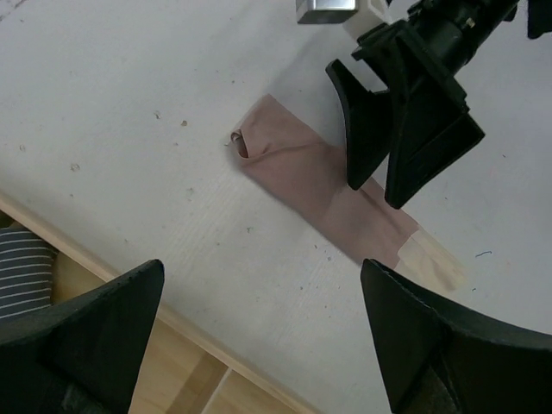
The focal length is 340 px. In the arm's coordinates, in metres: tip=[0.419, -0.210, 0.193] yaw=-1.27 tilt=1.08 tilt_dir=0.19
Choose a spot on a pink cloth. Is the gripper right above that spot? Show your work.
Pink cloth: at (285, 155)
Spot straight below the gripper: (233, 277)
Gap right in the picture ≈ 0.050 m
Gap up in the picture ≈ 0.126 m
Picture right, in the arm's axes = (cos(yaw), sin(yaw)) = (cos(-1.27), sin(-1.27)) = (0.296, -0.955)
Picture up, in the arm's axes = (-sin(yaw), cos(yaw)) = (0.955, 0.296)
Move = gap right × picture right + gap up × picture up = 0.050 × (0.296, -0.955) + 0.126 × (0.955, 0.296) = (0.135, -0.010) m
Goal = tip + move = (0.419, -0.210) + (0.135, -0.010) = (0.554, -0.220) m
Distance to move = √(0.135² + (-0.010)²) = 0.135 m
Lined up (within 0.02 m)? 0.135 ≥ 0.02, so no
